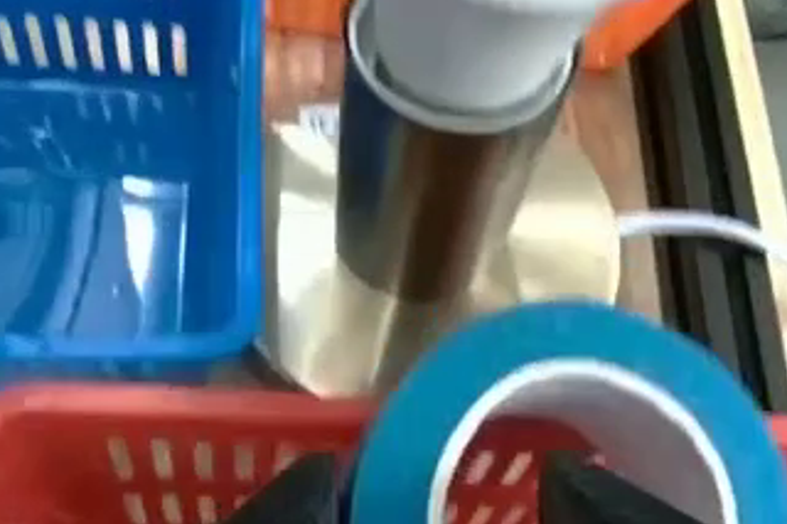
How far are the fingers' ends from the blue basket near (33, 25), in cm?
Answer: 16 cm
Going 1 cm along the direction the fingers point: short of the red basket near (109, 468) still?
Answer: yes
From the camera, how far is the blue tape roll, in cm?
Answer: 11 cm
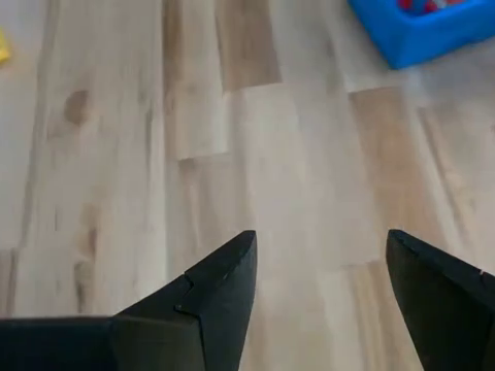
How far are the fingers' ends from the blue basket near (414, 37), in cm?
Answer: 16 cm
